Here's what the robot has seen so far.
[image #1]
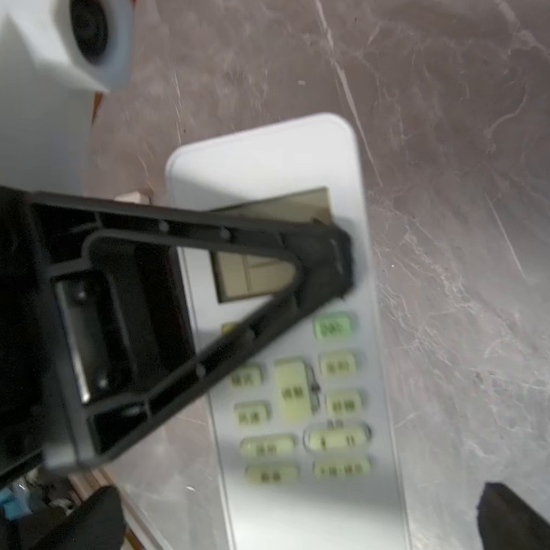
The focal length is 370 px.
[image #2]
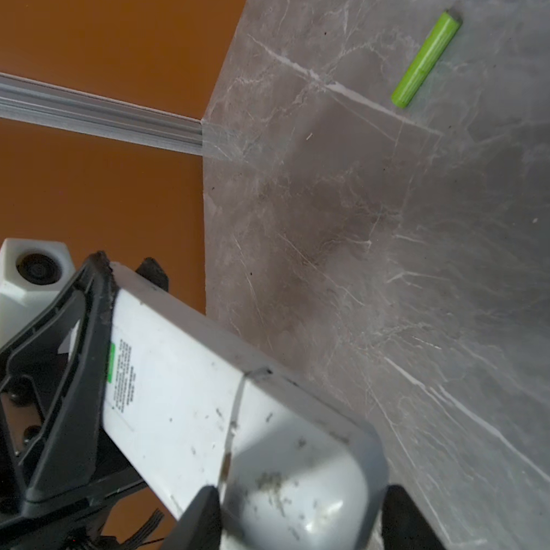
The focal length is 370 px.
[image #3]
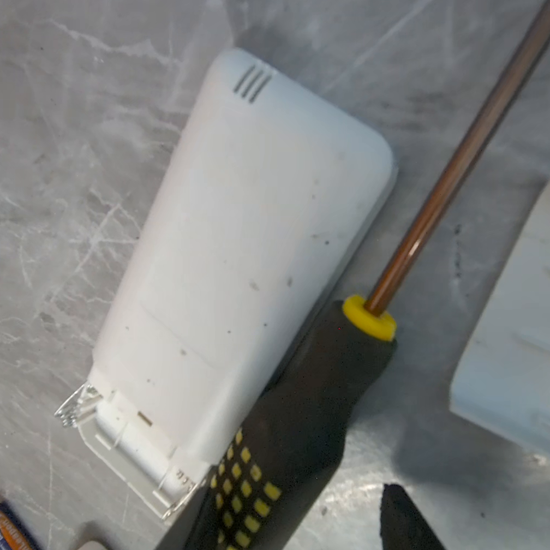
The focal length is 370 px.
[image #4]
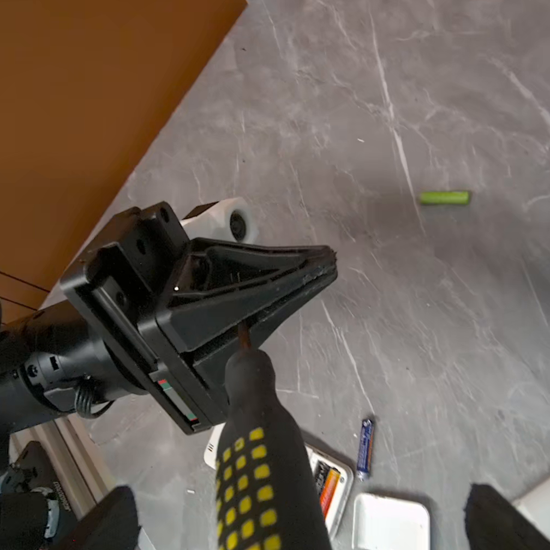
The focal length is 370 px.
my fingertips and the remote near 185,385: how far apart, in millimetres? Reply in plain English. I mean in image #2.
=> About 42mm.
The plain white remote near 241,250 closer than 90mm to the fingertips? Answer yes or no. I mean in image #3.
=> Yes.
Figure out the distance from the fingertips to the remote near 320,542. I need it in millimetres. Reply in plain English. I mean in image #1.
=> Around 22mm to the remote near 320,542.
